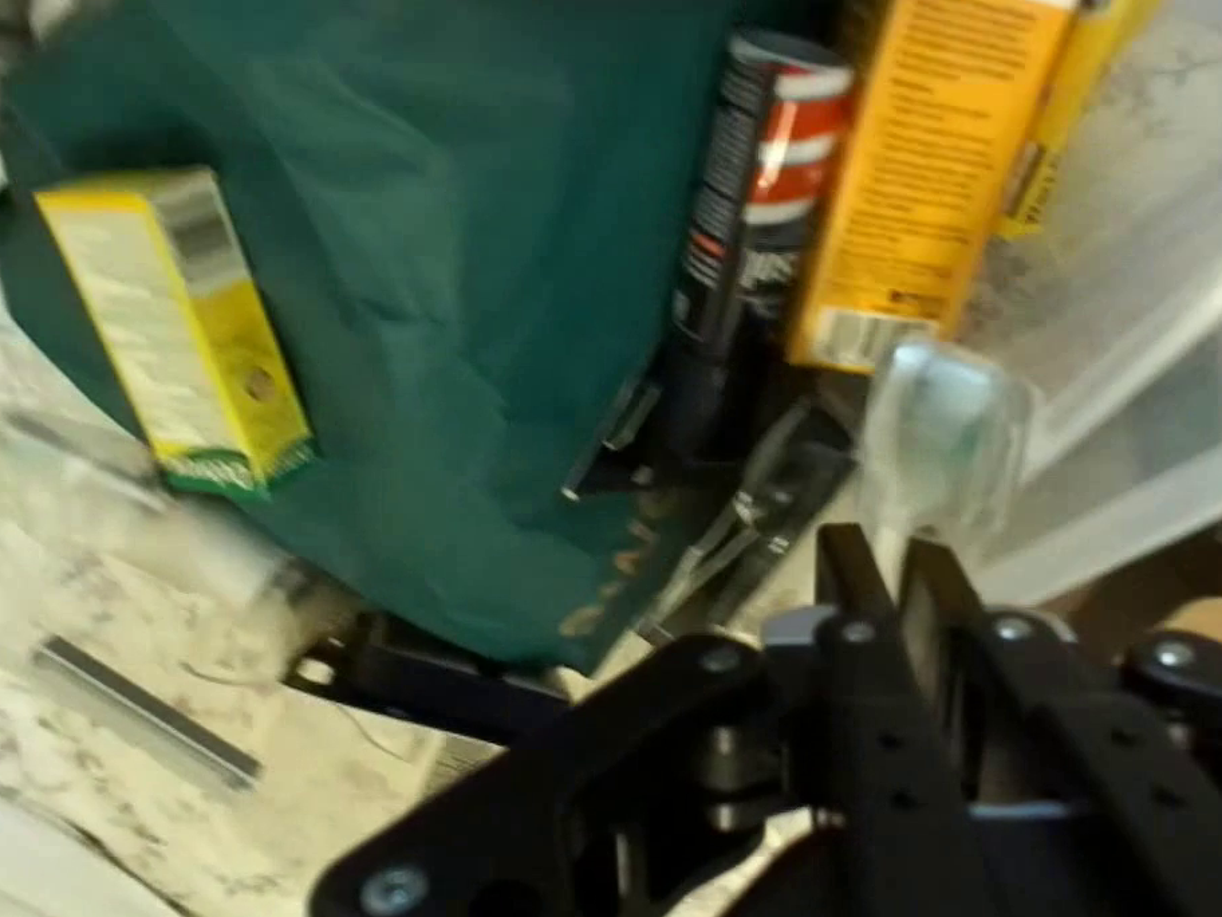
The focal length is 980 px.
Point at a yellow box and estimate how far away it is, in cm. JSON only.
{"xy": [141, 223], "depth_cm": 28.9}
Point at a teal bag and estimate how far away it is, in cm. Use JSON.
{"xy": [444, 122], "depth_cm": 22.3}
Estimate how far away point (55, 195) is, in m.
0.294
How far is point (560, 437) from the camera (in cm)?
32.3
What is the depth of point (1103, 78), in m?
0.269
